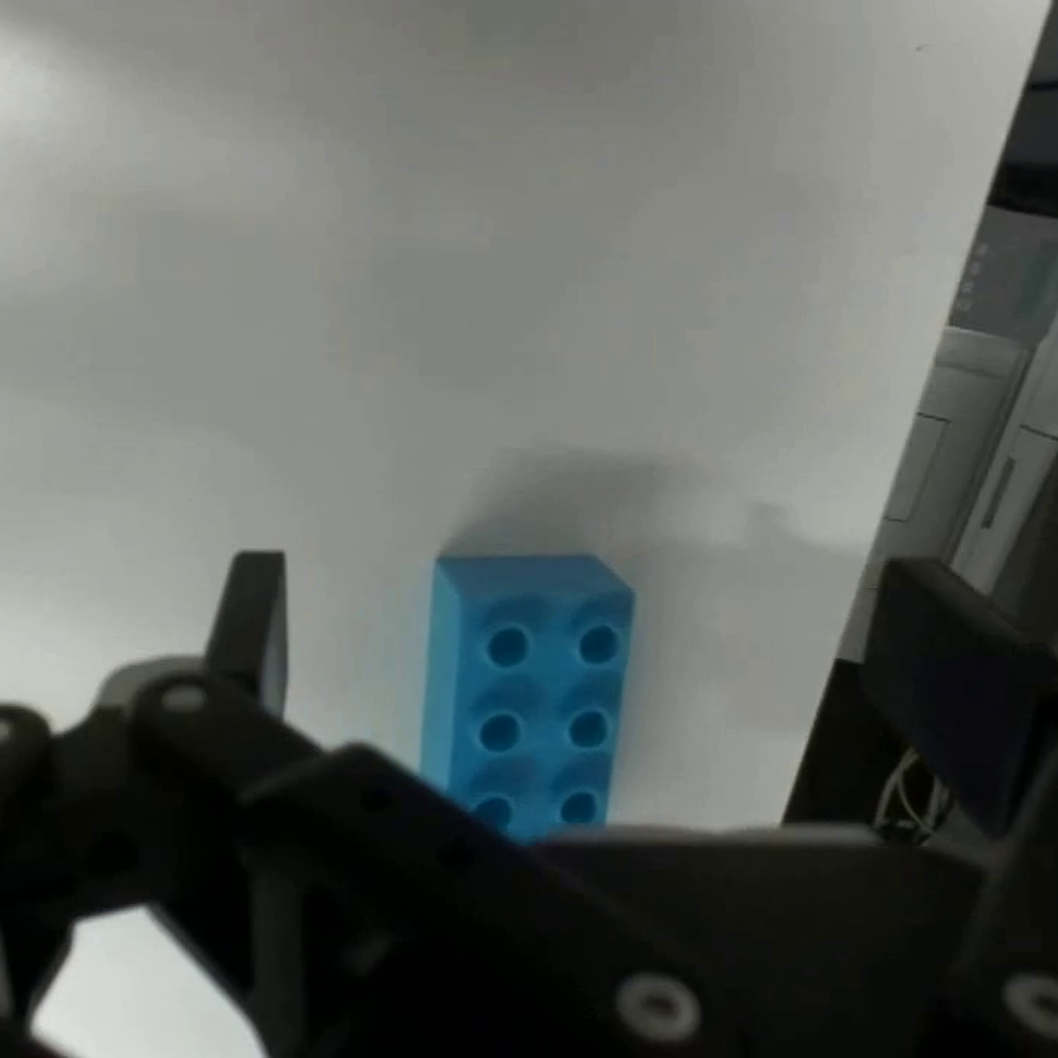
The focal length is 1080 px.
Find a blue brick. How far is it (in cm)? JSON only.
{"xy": [535, 692], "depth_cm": 18.2}
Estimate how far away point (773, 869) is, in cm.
9.2
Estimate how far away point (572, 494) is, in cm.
19.6
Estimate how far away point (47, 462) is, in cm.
17.7
